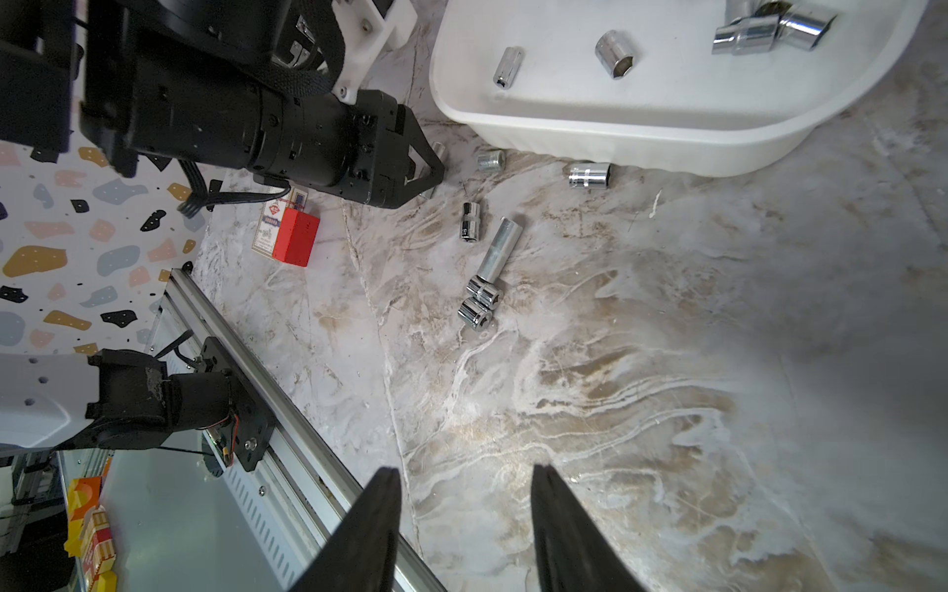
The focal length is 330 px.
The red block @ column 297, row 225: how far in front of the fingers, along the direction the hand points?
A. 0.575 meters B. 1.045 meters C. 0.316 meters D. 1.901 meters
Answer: C
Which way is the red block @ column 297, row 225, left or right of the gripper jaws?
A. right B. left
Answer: B
